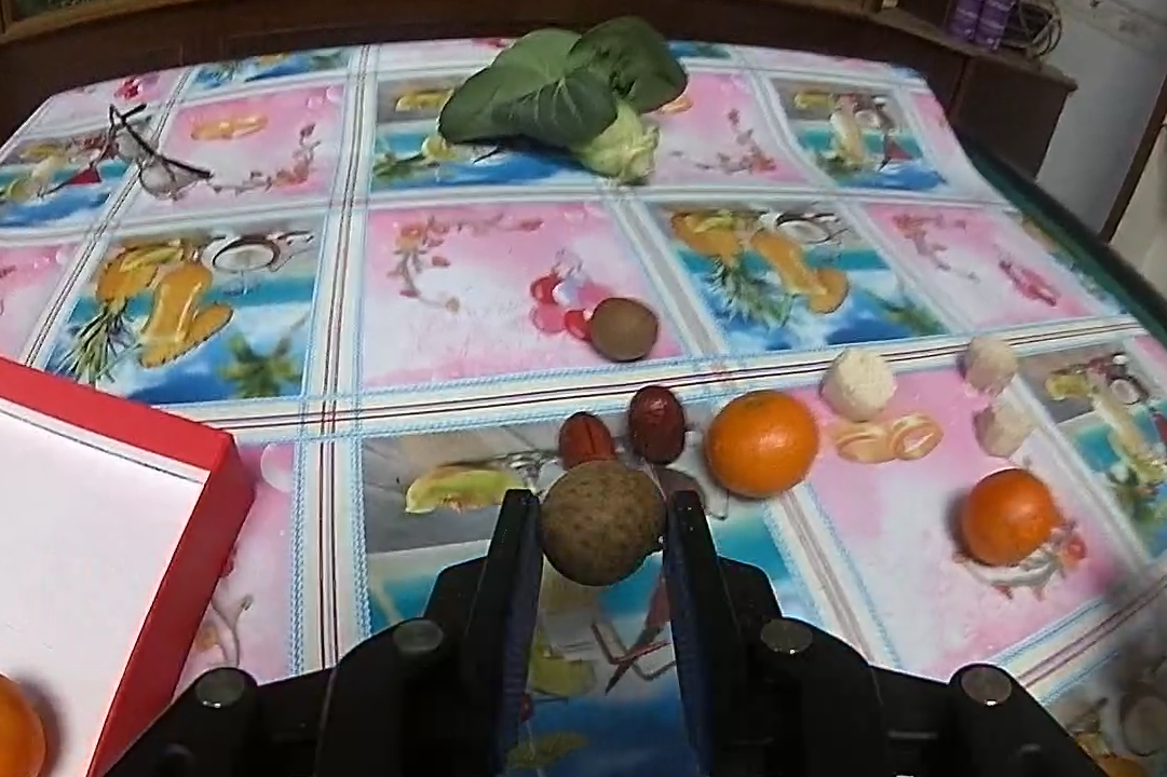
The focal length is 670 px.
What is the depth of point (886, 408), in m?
0.24
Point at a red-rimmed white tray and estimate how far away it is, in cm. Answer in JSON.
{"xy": [59, 563], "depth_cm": 13.5}
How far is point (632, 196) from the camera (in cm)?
34.4
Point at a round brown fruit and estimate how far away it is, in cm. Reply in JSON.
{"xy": [599, 510], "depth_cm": 11.2}
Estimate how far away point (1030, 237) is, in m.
0.39
